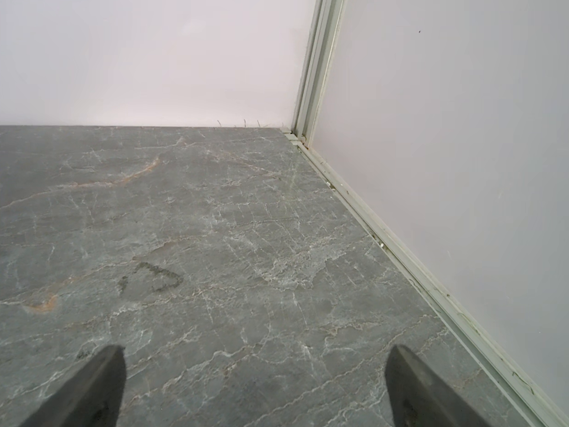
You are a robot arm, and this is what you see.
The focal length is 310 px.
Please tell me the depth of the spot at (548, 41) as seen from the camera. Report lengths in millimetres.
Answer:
approx. 265 mm
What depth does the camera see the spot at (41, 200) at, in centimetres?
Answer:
approx. 29.0 cm
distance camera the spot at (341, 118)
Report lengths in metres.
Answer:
approx. 0.485 m
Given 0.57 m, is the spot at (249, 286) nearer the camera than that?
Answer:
yep
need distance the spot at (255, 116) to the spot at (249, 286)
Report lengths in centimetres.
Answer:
approx. 34.8 cm
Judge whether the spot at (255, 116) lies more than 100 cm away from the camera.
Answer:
nope
